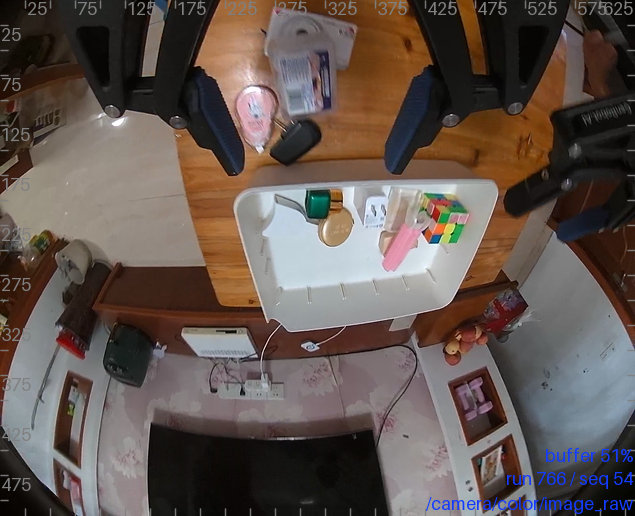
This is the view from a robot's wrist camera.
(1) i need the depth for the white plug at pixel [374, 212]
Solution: 277 millimetres.
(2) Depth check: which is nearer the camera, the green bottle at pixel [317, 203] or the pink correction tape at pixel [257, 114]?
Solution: The pink correction tape.
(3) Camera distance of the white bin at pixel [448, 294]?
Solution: 366 millimetres.
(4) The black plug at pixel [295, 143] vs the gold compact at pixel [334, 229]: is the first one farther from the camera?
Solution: No.
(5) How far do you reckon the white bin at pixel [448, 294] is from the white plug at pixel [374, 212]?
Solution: 223 millimetres.
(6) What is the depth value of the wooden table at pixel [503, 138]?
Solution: 279 millimetres.
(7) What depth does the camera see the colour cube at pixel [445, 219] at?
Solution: 293 millimetres.
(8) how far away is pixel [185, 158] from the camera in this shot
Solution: 267 millimetres.
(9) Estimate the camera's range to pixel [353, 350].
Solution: 1198 millimetres.
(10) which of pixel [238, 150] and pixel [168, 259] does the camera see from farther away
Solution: Pixel [168, 259].
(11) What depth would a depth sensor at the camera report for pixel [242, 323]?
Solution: 946 millimetres.
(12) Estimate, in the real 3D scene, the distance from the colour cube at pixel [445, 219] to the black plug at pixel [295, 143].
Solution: 214 millimetres.
